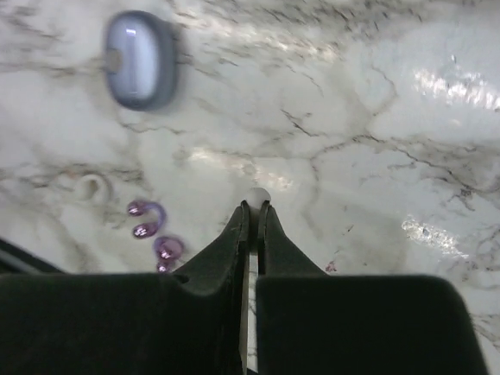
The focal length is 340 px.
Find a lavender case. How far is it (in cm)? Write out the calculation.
Location: (141, 58)
Edge pixels: (141, 11), (141, 111)
Size in pixels = 111 - 11 = 100 px
Actual size ≈ 6.1 cm
Distance from the camera = focal length × actual size / size in pixels = 340 × 6.1 / 100 = 20.7 cm
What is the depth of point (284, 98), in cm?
21.7
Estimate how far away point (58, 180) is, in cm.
28.0
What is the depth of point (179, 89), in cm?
23.5
